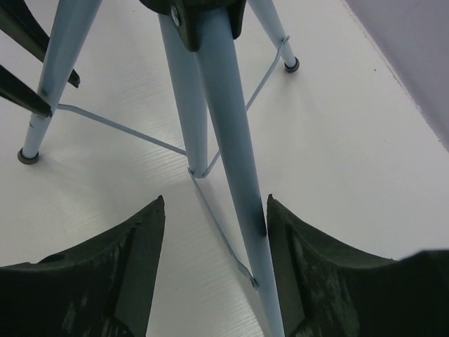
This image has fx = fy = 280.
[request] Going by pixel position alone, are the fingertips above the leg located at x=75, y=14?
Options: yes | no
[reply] no
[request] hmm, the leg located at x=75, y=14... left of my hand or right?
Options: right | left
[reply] left
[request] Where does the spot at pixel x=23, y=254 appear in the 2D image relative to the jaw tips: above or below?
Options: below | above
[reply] below
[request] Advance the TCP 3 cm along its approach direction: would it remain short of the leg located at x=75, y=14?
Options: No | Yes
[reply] Yes
